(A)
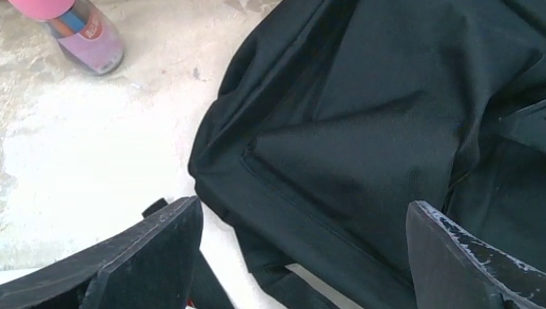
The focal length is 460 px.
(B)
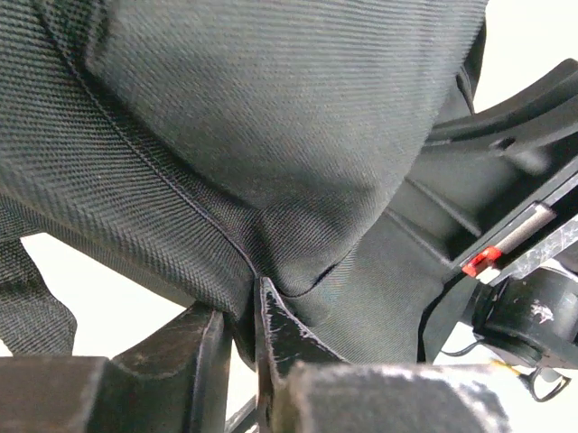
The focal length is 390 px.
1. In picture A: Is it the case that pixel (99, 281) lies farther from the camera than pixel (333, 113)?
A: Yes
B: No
B: No
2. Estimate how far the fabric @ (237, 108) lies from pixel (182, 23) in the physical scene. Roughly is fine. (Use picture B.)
21 mm.
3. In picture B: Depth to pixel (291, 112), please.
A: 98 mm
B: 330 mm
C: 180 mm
A: 98 mm
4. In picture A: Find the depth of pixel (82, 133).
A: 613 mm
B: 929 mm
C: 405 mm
C: 405 mm
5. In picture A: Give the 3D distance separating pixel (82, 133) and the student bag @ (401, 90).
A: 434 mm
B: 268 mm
B: 268 mm
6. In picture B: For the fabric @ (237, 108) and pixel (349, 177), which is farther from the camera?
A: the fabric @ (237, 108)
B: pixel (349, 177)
B: pixel (349, 177)
